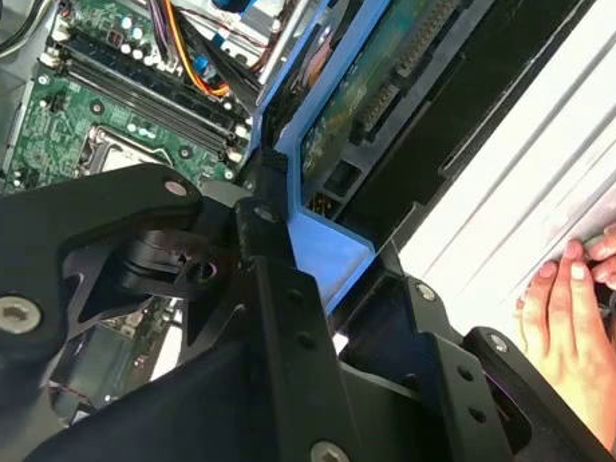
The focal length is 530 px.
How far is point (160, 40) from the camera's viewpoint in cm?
33.5

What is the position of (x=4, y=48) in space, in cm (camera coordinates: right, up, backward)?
(-22.2, 13.3, -37.3)

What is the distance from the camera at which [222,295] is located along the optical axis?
0.110 m

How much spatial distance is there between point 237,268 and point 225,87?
27.7 cm

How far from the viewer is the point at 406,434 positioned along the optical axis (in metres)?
0.087

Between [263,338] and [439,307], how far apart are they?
0.060m

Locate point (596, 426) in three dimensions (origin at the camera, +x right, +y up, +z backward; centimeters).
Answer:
(27.3, -18.5, -51.2)

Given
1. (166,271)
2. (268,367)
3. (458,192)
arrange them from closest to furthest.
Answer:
(268,367) → (166,271) → (458,192)

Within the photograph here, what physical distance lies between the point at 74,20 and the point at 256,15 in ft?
0.478

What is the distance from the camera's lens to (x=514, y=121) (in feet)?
1.399

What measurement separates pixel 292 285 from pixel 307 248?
35 millimetres

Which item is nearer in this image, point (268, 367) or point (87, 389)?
point (268, 367)

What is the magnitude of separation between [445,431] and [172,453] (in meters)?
0.042

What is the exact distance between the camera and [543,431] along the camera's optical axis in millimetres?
103

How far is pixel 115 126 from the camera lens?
16.23 inches

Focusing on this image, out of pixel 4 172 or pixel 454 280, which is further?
pixel 454 280

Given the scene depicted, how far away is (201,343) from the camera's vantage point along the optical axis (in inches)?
4.27

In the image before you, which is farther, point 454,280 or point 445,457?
point 454,280

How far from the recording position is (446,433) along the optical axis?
0.082 meters

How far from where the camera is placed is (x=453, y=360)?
0.324 ft

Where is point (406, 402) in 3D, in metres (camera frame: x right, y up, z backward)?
(0.017, -0.030, -0.093)

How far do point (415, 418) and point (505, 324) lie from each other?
0.471m

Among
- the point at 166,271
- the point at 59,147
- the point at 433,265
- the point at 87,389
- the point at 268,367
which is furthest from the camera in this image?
the point at 433,265
